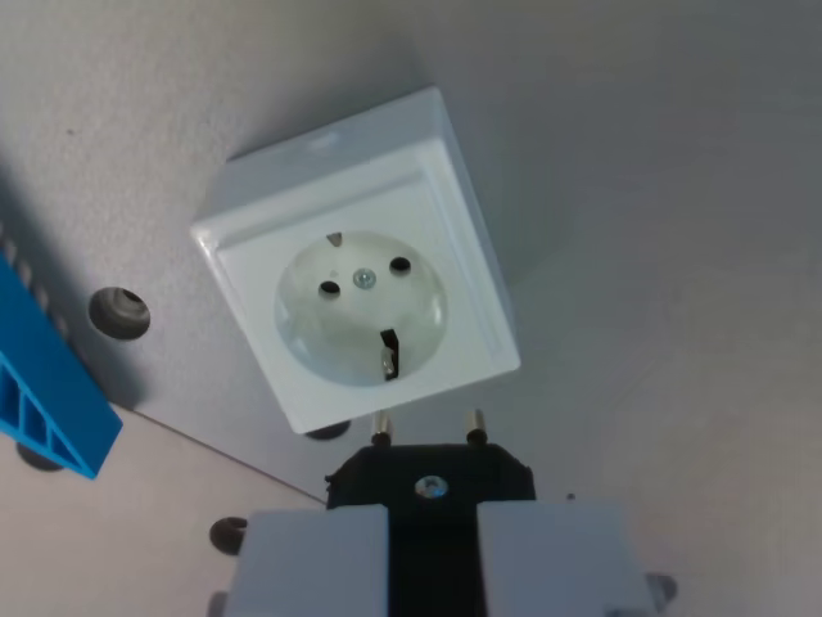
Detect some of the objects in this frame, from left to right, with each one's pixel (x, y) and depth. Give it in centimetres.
blue plastic part: [49, 404]; 21.7 cm
white power socket: [355, 259]; 19.1 cm

